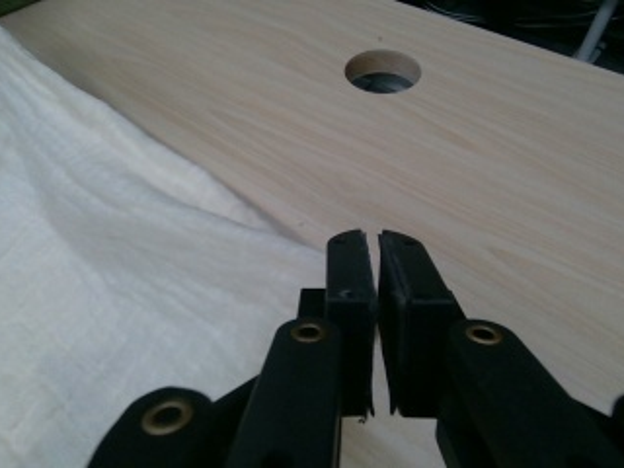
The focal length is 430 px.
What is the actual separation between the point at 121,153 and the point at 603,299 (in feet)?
0.826

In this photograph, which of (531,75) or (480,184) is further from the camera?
(531,75)

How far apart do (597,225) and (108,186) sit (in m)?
0.246

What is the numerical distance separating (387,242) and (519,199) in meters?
0.139

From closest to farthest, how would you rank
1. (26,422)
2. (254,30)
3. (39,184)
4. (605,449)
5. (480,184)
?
(605,449)
(26,422)
(480,184)
(39,184)
(254,30)

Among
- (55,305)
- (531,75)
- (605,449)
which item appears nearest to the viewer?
(605,449)

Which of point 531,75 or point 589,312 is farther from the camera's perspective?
point 531,75

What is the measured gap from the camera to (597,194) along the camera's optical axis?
0.204m

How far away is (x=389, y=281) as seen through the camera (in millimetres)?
85

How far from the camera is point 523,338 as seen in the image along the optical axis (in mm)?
165

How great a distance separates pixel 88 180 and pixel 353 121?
15.0 centimetres

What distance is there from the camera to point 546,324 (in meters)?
0.167

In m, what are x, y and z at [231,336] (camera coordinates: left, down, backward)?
(0.033, 0.042, -0.174)

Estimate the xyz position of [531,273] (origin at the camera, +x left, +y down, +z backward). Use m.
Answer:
(-0.096, 0.017, -0.181)

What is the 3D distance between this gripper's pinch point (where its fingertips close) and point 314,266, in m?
0.081

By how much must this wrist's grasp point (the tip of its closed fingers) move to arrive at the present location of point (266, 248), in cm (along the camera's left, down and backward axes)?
(3.4, 0.0, -8.6)

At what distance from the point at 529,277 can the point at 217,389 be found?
137 mm

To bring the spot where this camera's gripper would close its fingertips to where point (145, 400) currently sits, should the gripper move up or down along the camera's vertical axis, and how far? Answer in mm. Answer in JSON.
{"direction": "down", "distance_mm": 17}

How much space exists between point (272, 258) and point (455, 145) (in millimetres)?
120

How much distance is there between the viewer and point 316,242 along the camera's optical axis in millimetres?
198

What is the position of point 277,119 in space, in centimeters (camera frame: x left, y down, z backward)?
(2.0, -6.8, -25.2)

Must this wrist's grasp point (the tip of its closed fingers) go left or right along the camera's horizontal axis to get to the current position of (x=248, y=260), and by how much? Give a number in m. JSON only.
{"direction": "left", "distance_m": 0.042}

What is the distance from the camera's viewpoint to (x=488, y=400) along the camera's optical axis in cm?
5.4

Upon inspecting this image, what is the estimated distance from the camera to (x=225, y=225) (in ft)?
0.683

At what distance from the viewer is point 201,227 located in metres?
0.209

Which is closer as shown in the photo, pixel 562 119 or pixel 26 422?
pixel 26 422

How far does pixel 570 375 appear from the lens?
6.10 inches
